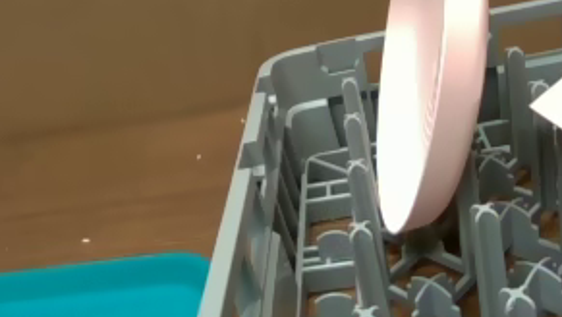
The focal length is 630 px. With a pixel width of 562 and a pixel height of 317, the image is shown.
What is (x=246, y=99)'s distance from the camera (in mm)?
654

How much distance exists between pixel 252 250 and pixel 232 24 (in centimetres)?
35.6

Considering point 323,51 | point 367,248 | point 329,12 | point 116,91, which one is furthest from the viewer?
point 116,91

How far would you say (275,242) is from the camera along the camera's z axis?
1.095 feet

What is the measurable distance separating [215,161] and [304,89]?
137 mm

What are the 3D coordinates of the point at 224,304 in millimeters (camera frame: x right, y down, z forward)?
(-21, 55, 242)

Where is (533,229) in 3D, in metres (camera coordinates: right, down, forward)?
(0.142, 0.039, 0.353)

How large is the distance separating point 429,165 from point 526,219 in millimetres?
120

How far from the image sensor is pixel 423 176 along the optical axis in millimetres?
273

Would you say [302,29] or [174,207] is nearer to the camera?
[174,207]

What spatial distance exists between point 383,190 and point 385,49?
0.103 m

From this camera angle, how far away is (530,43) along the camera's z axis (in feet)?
1.542

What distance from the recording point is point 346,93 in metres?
0.412

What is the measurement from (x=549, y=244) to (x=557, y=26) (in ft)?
0.632

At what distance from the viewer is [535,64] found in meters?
0.445

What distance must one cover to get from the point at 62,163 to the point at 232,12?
0.753 feet

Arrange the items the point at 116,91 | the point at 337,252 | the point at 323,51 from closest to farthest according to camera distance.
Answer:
1. the point at 337,252
2. the point at 323,51
3. the point at 116,91

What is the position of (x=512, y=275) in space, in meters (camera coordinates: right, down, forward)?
(0.124, 0.062, 0.339)

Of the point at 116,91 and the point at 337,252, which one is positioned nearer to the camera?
the point at 337,252

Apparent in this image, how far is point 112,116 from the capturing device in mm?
686

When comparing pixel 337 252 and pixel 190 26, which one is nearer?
pixel 337 252

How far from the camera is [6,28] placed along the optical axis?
648 millimetres

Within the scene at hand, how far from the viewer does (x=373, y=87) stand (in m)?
0.459
